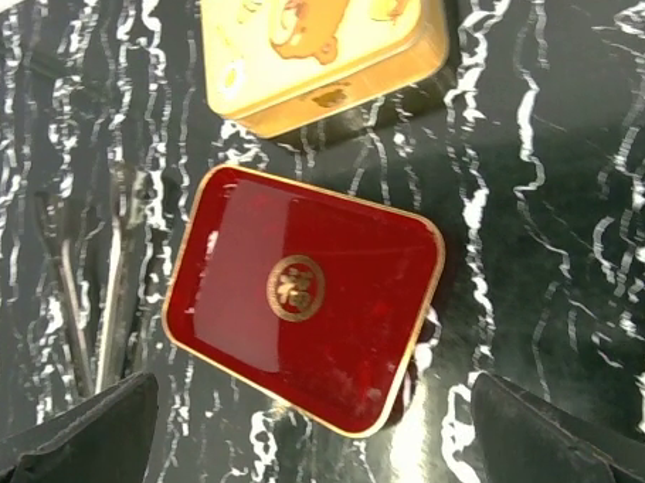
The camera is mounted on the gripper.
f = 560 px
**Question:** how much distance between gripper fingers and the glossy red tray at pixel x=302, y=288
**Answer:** 31 cm.

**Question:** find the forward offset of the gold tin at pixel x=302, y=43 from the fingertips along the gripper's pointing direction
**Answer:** 33 cm.

